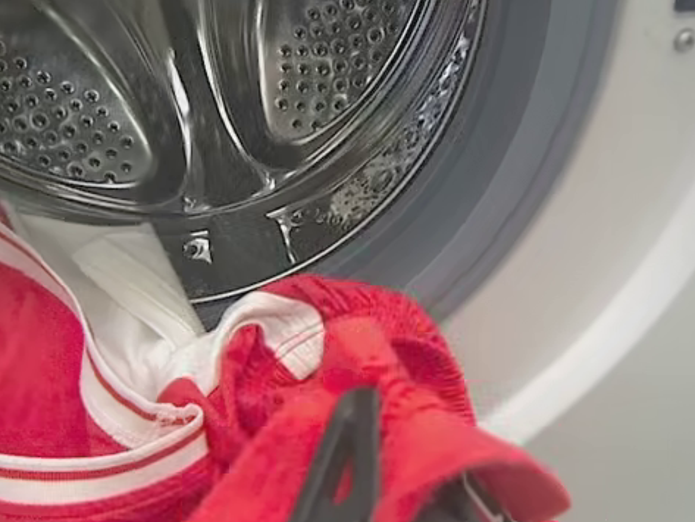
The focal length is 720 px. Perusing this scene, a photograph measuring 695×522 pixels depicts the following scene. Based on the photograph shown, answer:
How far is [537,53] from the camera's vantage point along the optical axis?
25.5 cm

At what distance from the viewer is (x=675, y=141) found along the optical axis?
0.270m

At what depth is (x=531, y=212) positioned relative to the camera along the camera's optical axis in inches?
11.32

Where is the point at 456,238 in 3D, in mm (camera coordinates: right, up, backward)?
(44, 8, -288)

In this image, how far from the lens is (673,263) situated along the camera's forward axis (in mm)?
300

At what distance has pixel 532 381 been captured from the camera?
321mm

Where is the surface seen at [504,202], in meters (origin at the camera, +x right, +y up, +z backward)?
(0.062, 0.022, -0.283)

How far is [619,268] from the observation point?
29.5 cm

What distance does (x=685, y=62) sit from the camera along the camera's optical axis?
259 mm

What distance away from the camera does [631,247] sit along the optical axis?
29.0cm

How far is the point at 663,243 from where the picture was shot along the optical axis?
292 millimetres
